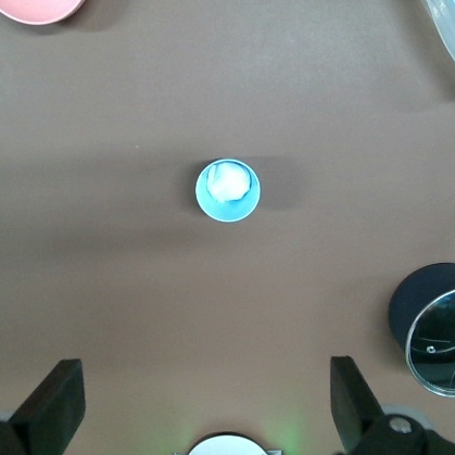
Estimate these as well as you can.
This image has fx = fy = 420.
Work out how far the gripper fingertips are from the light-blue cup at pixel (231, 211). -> 0.379 m.
